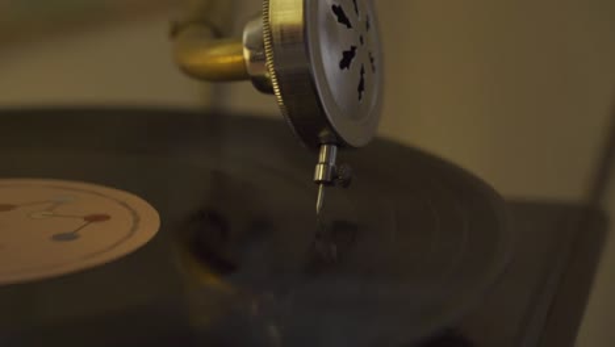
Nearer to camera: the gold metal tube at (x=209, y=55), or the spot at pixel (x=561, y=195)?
the gold metal tube at (x=209, y=55)
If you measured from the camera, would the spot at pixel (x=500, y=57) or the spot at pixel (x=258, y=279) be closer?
the spot at pixel (x=258, y=279)
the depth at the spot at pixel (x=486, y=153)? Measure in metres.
0.620 m
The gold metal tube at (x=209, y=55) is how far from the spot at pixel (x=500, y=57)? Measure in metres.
0.179 m
